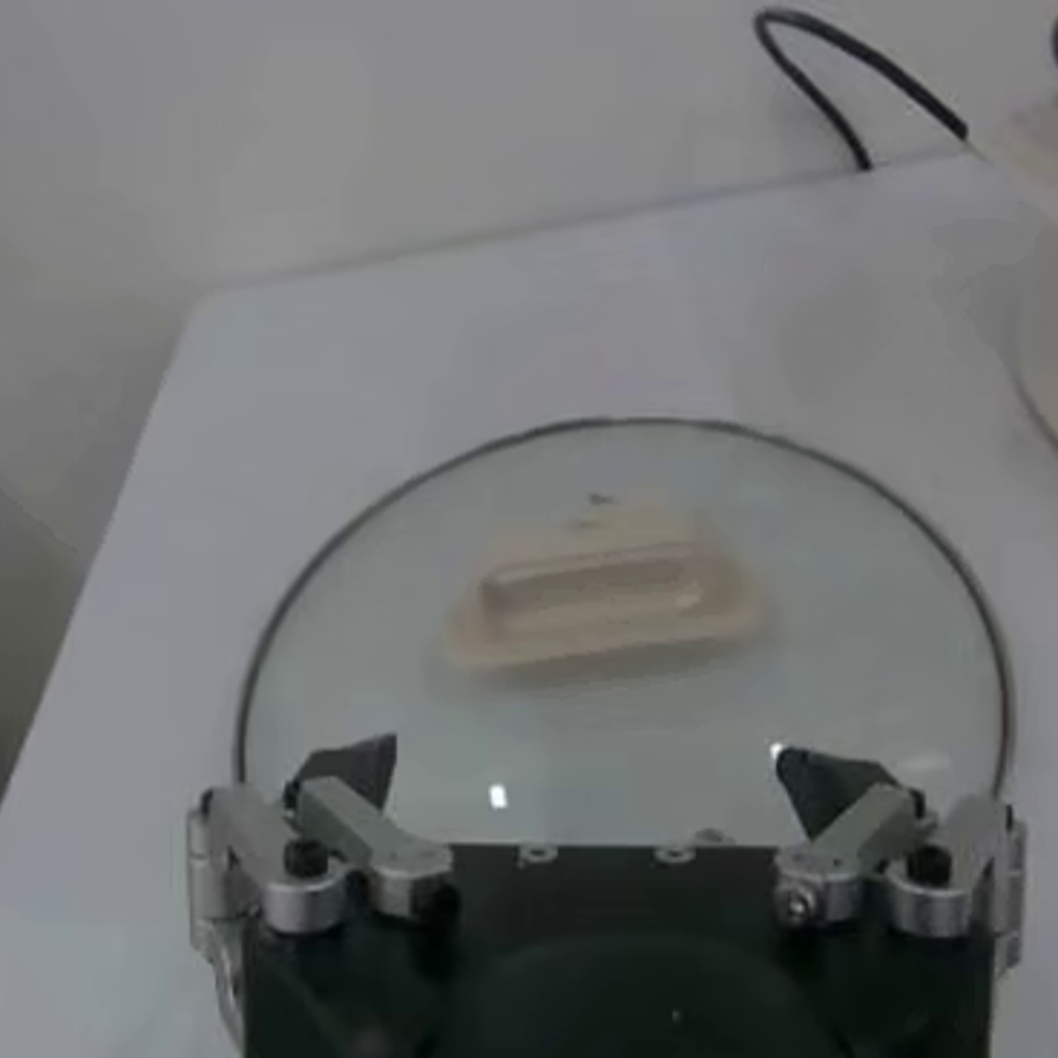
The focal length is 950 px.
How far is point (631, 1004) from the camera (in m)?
0.123
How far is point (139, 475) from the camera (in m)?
0.493
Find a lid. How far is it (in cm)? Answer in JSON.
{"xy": [587, 682], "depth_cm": 33.8}
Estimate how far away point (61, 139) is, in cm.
54.3
